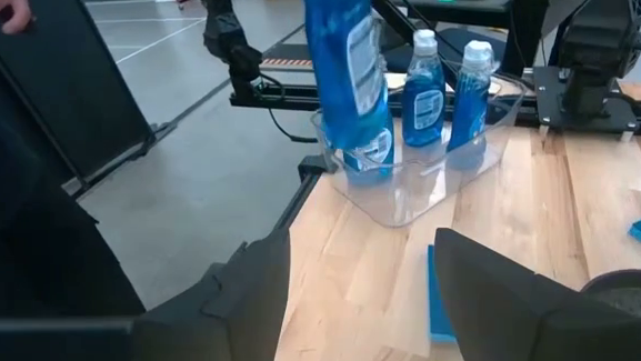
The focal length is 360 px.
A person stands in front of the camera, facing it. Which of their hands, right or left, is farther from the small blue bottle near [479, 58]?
Right.
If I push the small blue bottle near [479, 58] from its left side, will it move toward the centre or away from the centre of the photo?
Away from the centre.
